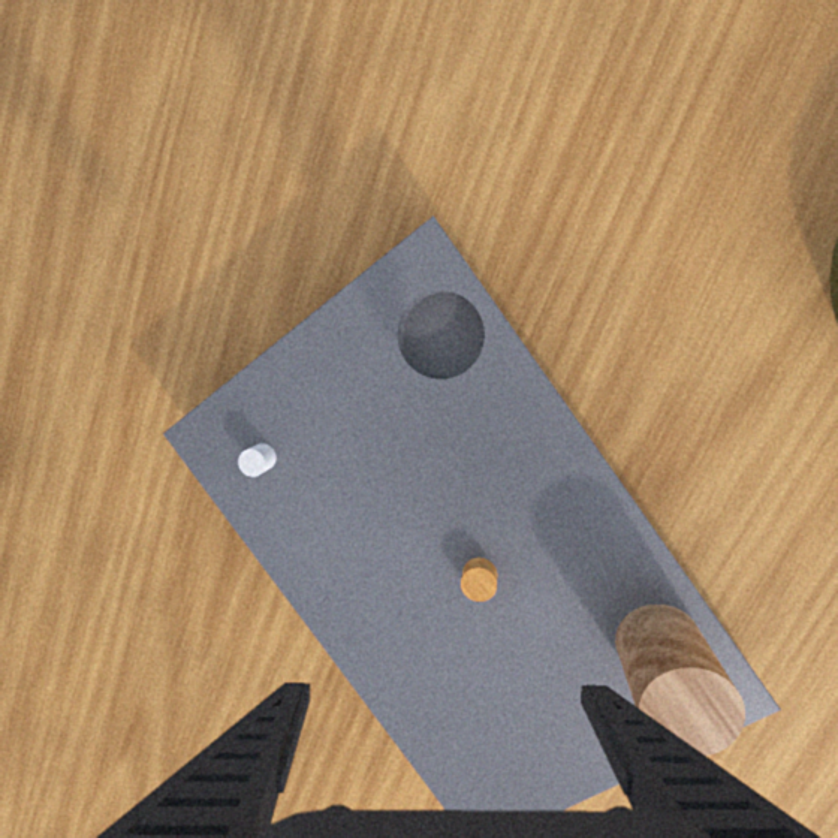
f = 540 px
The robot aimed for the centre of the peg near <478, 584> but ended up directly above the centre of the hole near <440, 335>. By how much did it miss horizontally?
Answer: Approx. 8.2cm
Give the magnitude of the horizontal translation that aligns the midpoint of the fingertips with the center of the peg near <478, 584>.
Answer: Approx. 0.5cm
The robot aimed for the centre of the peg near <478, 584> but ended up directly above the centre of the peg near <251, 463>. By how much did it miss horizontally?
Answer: Approx. 8.6cm
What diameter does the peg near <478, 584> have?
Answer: Approx. 1.2cm
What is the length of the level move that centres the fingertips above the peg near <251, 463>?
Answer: Approx. 8.1cm
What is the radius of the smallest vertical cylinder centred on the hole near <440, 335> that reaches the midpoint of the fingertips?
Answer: Approx. 7.9cm
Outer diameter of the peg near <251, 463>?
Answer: Approx. 0.9cm
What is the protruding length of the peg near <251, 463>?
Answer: Approx. 0.9cm
